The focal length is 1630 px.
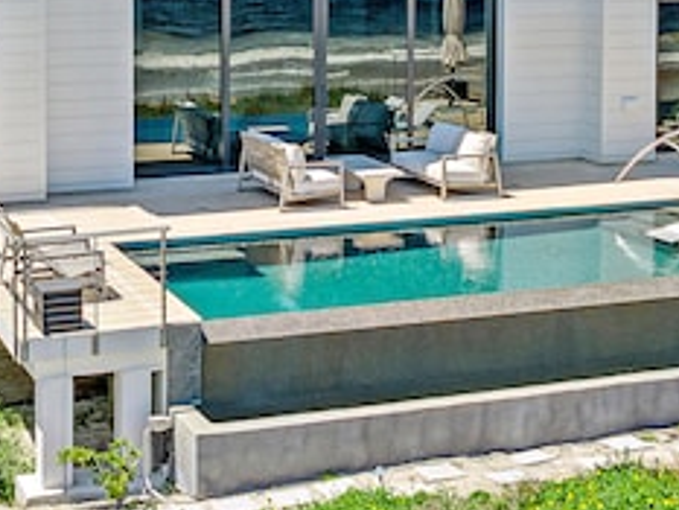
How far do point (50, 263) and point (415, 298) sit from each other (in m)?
3.36

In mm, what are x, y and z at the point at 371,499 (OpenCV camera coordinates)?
(239, 1818, 12365)

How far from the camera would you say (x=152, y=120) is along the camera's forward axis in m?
20.0

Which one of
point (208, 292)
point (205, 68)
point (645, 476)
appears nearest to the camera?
point (645, 476)

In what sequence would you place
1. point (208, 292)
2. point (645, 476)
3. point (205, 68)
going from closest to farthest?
point (645, 476)
point (208, 292)
point (205, 68)

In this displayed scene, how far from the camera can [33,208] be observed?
746 inches

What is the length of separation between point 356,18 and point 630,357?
23.9ft

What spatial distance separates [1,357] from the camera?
15554 mm

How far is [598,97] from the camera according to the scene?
21827 mm

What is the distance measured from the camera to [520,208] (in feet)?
62.3

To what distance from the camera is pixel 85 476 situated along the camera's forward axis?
13454mm

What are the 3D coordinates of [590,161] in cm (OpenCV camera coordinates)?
(341, -127, 2214)

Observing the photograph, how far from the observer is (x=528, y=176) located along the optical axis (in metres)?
21.1

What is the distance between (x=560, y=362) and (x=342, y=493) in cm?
309

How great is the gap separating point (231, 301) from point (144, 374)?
5.18ft

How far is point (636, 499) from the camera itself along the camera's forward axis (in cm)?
1204

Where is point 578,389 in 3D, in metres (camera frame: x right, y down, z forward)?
(2.09, 1.16, 14.39)

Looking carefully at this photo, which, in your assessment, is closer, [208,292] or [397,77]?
[208,292]

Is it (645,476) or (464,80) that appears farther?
(464,80)

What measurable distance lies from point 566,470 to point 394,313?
2036 mm

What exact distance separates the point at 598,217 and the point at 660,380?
4265 mm

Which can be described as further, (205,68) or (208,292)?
(205,68)

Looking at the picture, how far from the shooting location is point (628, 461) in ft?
44.1
